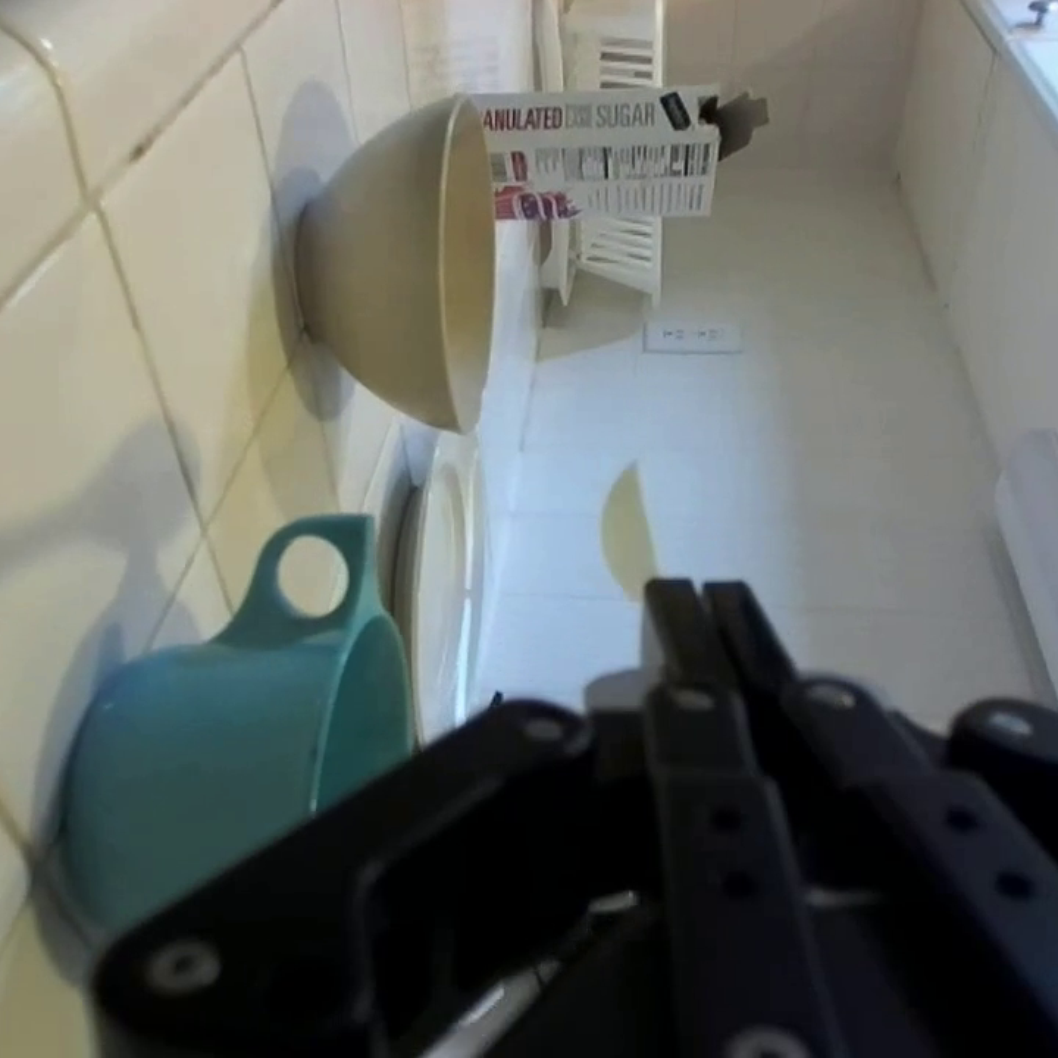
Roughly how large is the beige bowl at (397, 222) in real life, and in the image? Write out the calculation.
Actual size ≈ 9.6 cm
Edge pixels: (395, 124), (395, 406)
Size in pixels = 406 − 124 = 282 px
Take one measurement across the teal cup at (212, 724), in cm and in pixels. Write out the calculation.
Actual size ≈ 8.7 cm
Edge pixels: (63, 816), (388, 616)
Size in pixels = √((388 − 63)² + (816 − 616)²) = 382 px
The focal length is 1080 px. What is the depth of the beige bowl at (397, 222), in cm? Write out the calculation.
Depth = focal length × actual size ÷ size in pixels = 1080 × 9.6 ÷ 282 = 36.8 cm
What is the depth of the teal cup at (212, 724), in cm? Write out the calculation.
Depth = focal length × actual size ÷ size in pixels = 1080 × 8.7 ÷ 382 = 24.6 cm
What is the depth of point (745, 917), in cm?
8.3
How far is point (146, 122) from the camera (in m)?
0.267
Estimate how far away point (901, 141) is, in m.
1.574
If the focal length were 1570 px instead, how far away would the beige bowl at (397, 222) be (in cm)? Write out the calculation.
Depth = focal length × actual size ÷ size in pixels = 1570 × 9.6 ÷ 282 = 53.4 cm
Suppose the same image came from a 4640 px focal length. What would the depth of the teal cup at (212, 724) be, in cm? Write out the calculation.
Depth = focal length × actual size ÷ size in pixels = 4640 × 8.7 ÷ 382 = 105.7 cm
